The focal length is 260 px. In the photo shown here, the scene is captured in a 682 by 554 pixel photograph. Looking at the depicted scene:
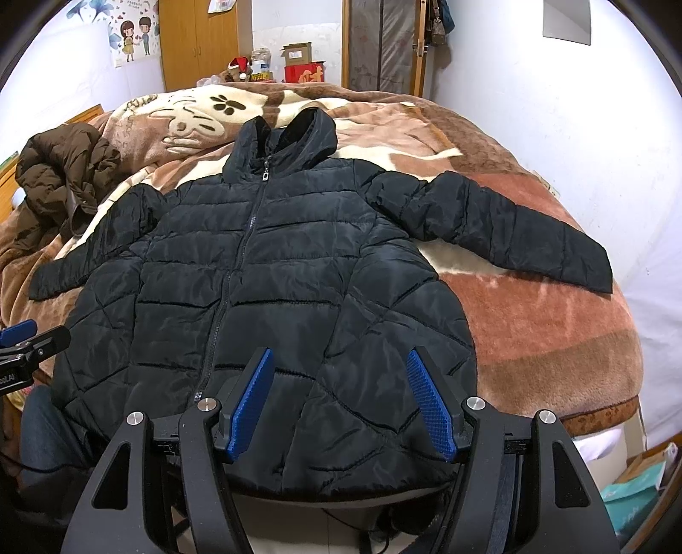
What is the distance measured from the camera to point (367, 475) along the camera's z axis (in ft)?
0.453

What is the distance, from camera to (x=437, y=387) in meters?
0.083

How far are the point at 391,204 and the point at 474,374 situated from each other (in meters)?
0.213

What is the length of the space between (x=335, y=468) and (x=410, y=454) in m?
0.051

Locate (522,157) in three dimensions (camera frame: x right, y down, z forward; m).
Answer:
(1.149, -0.806, 1.193)

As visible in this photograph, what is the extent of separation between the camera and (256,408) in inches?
3.50

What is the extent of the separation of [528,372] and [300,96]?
3.118 feet

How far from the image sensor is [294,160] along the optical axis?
1.310ft

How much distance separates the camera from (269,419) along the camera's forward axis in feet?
0.554

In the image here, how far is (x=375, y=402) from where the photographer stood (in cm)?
17.6

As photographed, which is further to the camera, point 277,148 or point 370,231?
point 277,148

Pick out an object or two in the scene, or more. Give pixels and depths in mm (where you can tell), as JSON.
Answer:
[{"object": "red box", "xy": [305, 72]}, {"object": "wooden wardrobe", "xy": [197, 43]}, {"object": "brown plush blanket", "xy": [532, 333], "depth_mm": 232}, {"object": "cartoon couple poster", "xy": [134, 38]}, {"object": "cardboard box", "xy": [298, 52]}]

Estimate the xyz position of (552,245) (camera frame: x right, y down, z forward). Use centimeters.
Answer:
(28.0, -5.5, 25.6)

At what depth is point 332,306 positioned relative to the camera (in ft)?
0.780

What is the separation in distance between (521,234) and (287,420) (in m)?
0.324

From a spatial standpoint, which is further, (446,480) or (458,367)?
(458,367)

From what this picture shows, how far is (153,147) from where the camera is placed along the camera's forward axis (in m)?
0.559

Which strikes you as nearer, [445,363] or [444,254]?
[445,363]
